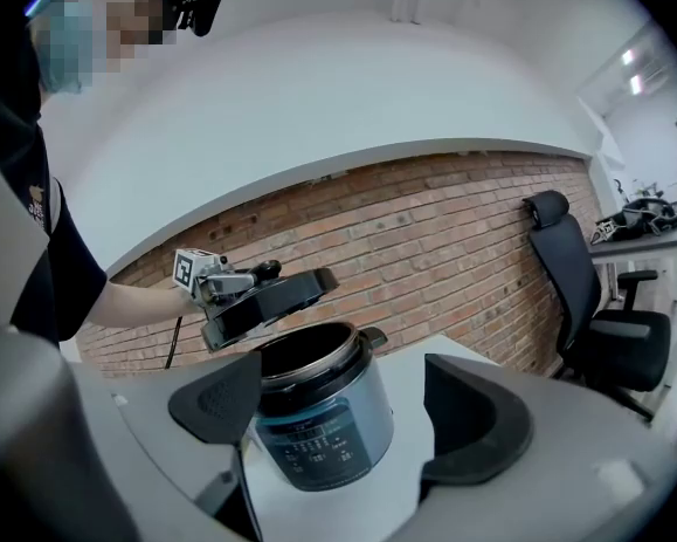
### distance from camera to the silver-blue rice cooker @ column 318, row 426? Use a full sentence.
In camera coordinates, the silver-blue rice cooker @ column 318, row 426 has a depth of 16 centimeters.

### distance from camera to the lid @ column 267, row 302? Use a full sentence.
In camera coordinates, the lid @ column 267, row 302 has a depth of 20 centimeters.

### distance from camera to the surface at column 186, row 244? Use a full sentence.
In camera coordinates, the surface at column 186, row 244 has a depth of 63 centimeters.

